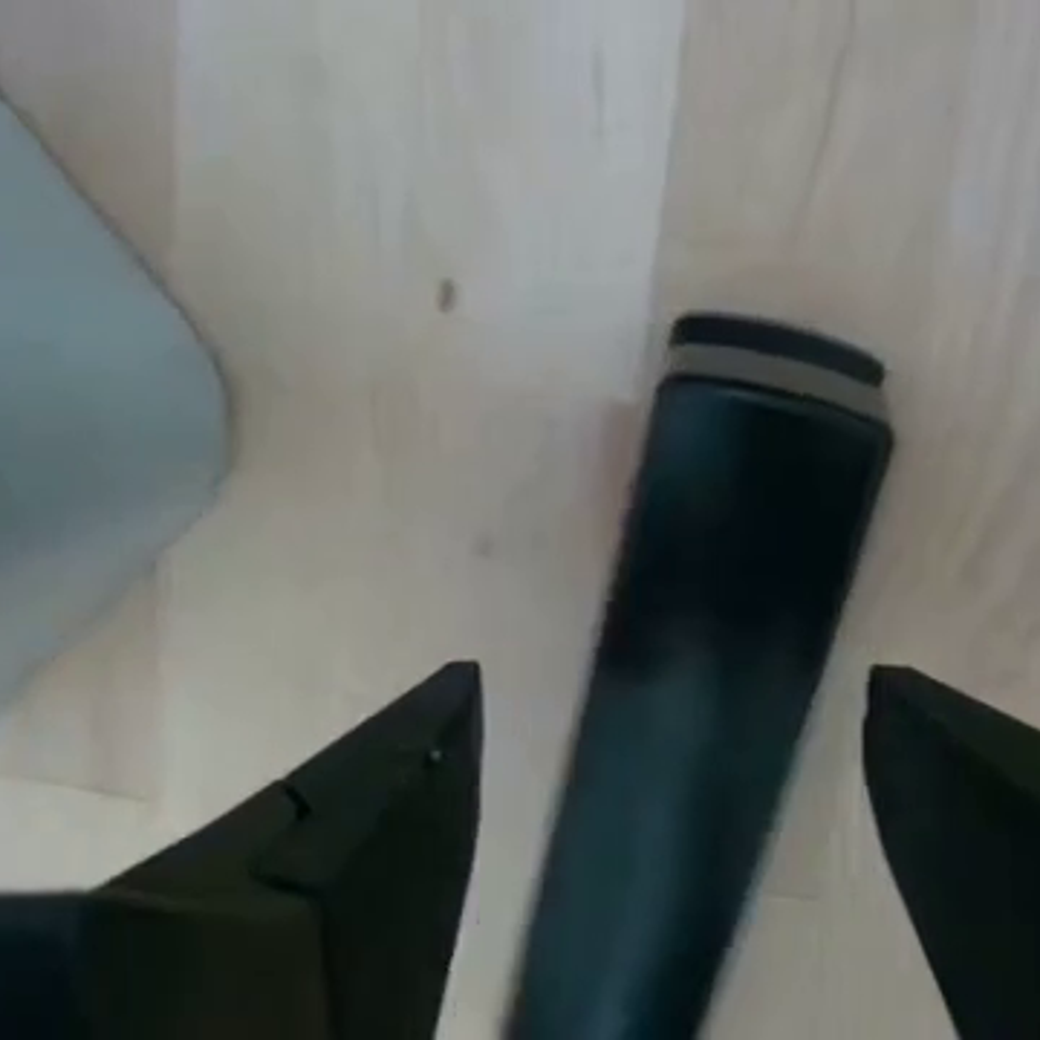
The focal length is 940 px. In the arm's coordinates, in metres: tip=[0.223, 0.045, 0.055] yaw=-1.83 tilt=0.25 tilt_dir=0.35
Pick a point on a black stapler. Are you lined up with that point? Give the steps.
Black stapler: at (709, 651)
Spot straight below the gripper: (679, 620)
Error right in the image ≈ 0.004 m
Error up in the image ≈ -0.005 m
Image right, in the arm's axes = (cos(yaw), sin(yaw)) = (cos(-1.83), sin(-1.83)) = (-0.256, -0.967)
Image up, in the arm's axes = (-sin(yaw), cos(yaw)) = (0.967, -0.256)
Move = error right × image right + error up × image up = 0.004 × (-0.256, -0.967) + (-0.005) × (0.967, -0.256) = (-0.006, -0.003) m
Target = tip + move = (0.223, 0.045) + (-0.006, -0.003) = (0.217, 0.042) m
Distance to move = √((-0.006)² + (-0.003)²) = 0.007 m
Lined up (within 0.02 m)? 0.007 < 0.02, so yes
